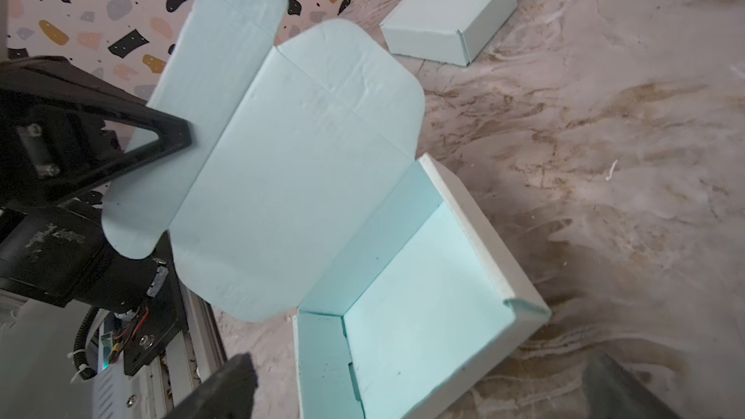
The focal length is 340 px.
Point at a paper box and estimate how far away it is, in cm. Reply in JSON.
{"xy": [298, 204], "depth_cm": 21.8}
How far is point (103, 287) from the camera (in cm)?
35.8
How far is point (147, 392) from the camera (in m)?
0.32
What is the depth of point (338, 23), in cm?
18.2
